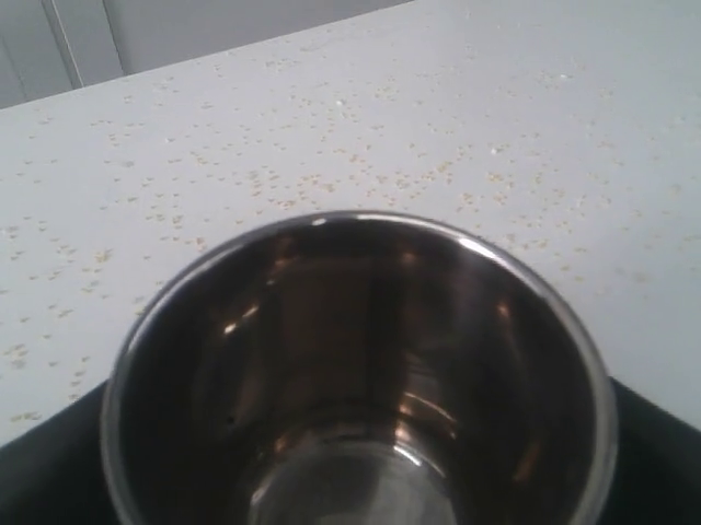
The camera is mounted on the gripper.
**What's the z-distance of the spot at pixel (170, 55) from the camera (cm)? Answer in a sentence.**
The spot at pixel (170, 55) sits about 75.1 cm away.

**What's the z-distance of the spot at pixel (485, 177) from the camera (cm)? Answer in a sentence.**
The spot at pixel (485, 177) sits about 23.5 cm away.

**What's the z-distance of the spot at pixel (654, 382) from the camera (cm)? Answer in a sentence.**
The spot at pixel (654, 382) sits about 16.0 cm away.

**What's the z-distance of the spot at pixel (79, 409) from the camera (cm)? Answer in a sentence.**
The spot at pixel (79, 409) sits about 8.9 cm away.

